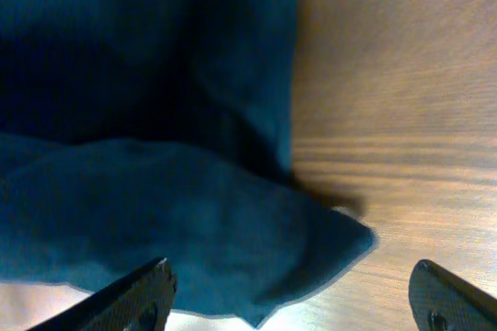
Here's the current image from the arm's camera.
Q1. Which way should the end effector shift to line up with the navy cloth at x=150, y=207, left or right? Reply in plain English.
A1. left

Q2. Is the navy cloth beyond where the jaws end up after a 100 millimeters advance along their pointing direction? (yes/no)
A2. No

